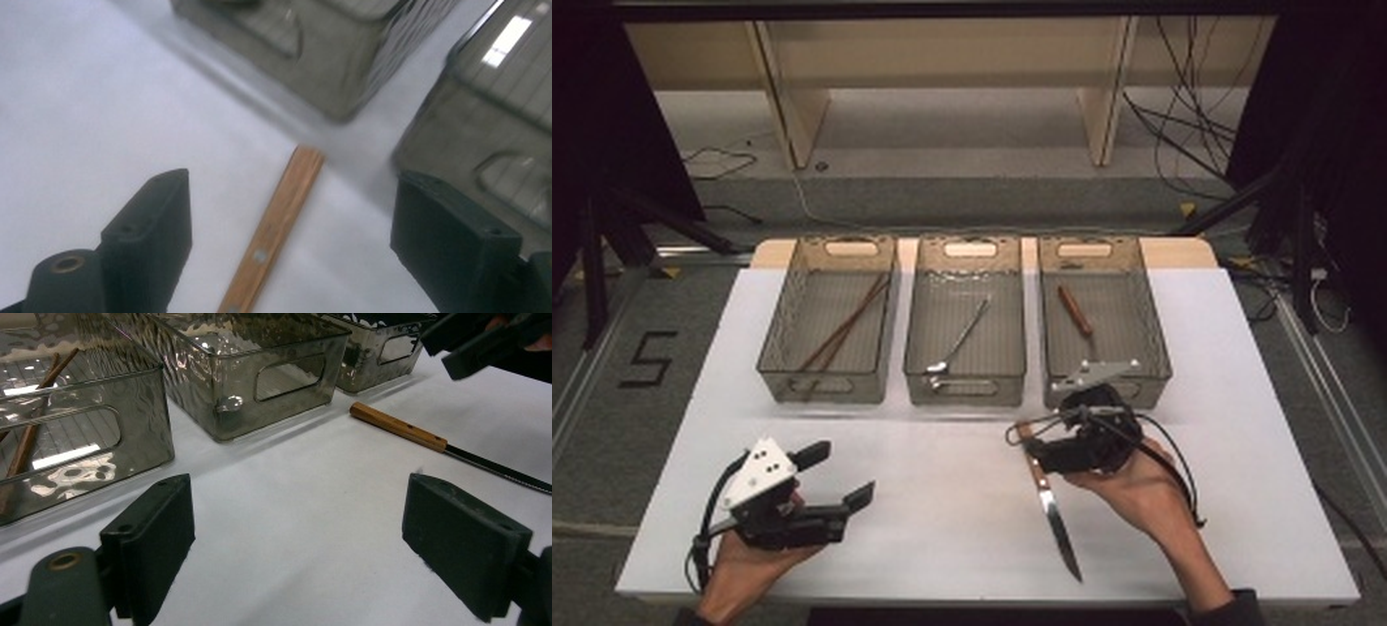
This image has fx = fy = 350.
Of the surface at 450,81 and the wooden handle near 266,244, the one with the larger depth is the wooden handle near 266,244.
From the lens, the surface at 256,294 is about 15.8 cm away.
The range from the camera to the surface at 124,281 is 6.5 cm.
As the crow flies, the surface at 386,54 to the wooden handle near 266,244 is 10.8 cm.
